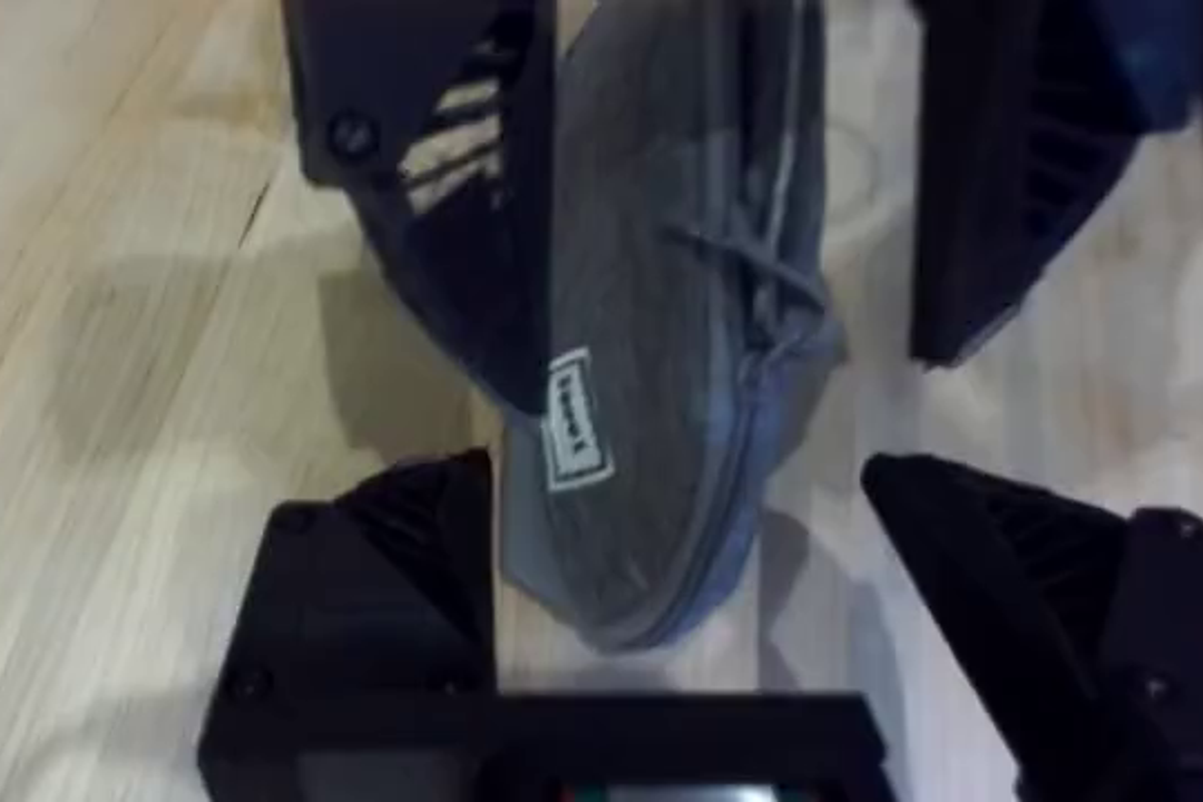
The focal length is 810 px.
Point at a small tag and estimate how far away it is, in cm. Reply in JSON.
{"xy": [580, 457], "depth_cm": 21.5}
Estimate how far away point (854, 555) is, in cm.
26.6
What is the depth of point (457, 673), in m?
0.13
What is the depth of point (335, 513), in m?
0.16
